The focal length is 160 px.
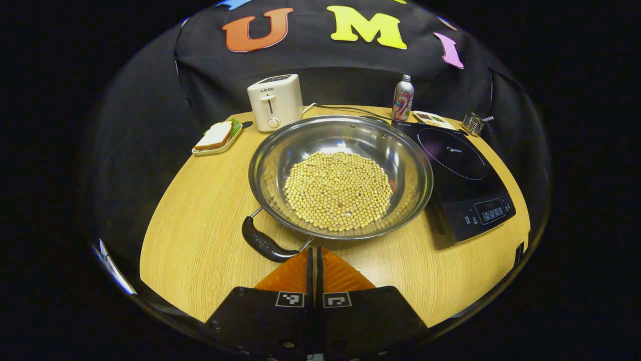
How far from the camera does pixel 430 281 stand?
0.445 feet

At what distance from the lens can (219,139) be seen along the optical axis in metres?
0.350

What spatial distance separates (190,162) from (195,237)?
278 mm

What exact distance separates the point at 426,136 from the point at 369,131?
0.507 feet

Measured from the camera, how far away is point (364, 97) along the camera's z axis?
0.588 metres

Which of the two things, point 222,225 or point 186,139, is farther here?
point 186,139

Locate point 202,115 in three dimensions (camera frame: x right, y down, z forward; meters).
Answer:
(-0.572, -0.375, 0.562)

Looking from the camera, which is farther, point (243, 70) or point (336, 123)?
point (243, 70)

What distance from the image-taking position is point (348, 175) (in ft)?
0.858

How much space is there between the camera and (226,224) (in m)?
0.220

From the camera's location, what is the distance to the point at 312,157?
287 millimetres

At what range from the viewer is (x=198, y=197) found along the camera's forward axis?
10.18 inches

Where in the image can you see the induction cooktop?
(463,180)

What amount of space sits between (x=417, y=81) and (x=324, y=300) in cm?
86.7

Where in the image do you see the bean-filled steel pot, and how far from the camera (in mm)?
(340, 176), 260 mm

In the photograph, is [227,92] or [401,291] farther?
[227,92]

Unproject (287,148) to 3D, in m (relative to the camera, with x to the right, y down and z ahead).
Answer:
(-0.055, -0.069, 0.271)

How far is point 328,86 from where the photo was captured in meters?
0.554

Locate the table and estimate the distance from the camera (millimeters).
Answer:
(200, 240), 193 millimeters

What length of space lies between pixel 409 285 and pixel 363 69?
2.506 feet
